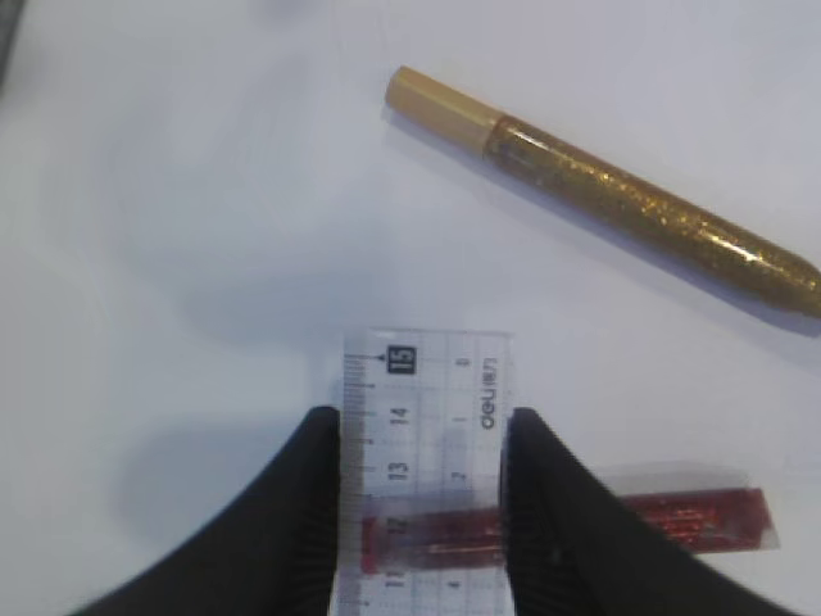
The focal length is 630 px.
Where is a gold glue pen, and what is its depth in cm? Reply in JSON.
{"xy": [665, 221], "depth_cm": 16.1}
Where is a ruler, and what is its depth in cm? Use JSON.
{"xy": [426, 404], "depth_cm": 11.2}
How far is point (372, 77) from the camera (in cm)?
19.0
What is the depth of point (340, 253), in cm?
18.8
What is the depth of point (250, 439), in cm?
19.0
